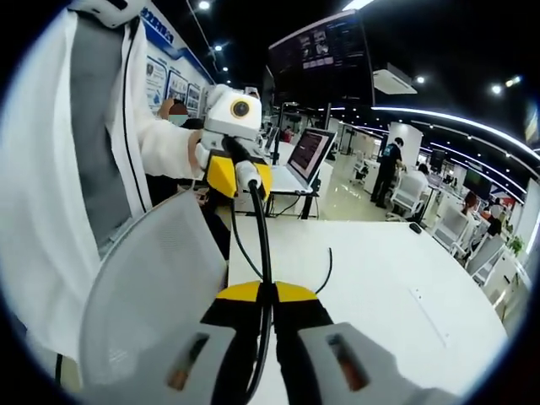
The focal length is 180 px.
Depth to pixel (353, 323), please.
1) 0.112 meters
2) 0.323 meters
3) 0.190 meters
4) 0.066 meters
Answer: 2
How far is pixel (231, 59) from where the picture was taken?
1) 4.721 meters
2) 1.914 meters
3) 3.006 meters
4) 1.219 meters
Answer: 3
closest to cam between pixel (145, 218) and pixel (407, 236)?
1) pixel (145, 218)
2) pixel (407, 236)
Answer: 1
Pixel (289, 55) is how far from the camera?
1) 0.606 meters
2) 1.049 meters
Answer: 1
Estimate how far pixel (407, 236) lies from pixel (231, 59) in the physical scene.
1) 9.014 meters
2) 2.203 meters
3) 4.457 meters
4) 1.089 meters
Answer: 3
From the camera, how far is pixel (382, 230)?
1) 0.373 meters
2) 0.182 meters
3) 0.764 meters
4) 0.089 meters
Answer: 3
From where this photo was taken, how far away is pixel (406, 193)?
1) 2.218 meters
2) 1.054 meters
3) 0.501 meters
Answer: 1
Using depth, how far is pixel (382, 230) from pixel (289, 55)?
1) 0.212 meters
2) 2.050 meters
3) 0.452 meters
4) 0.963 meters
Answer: 4
